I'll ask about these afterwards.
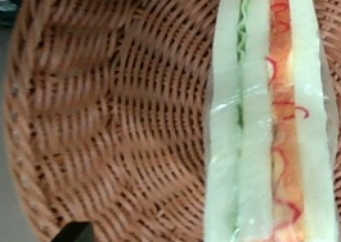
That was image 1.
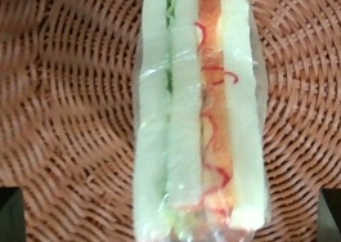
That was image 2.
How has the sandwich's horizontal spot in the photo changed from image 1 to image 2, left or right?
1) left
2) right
1)
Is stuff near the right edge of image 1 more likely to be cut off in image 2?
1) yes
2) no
2)
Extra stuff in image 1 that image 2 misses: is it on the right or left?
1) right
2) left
2)
